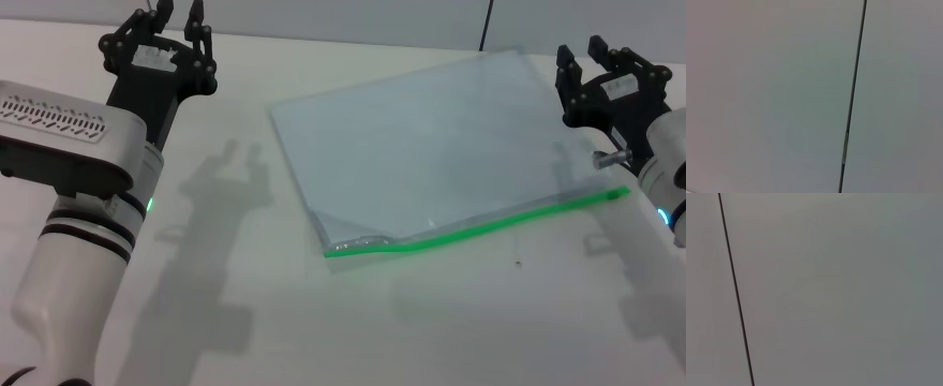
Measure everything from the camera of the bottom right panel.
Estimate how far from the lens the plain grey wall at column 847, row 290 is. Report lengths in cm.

About 38.0 cm.

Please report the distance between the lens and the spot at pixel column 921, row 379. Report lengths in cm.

About 38.8 cm.

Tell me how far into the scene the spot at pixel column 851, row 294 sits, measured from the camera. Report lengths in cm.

About 38.0 cm.

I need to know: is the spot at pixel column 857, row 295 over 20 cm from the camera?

Yes.

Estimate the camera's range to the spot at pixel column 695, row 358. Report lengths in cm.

About 35.7 cm.

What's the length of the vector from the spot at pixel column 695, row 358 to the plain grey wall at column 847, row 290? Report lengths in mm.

About 245 mm.

